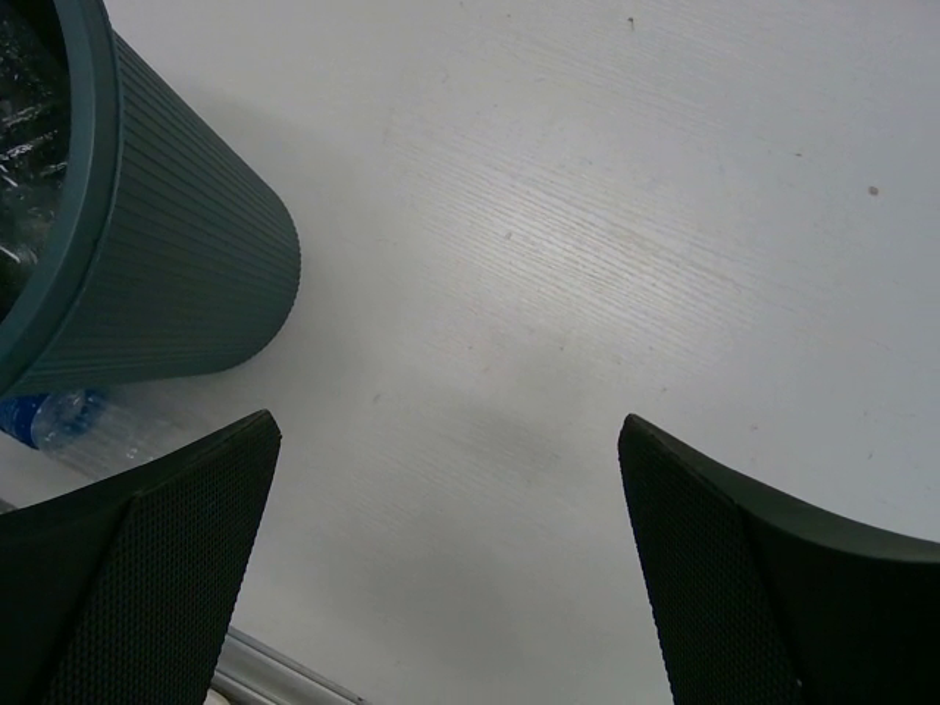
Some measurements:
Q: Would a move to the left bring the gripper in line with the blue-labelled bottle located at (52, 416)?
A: yep
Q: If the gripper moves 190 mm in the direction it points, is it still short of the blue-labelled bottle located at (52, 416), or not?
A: nope
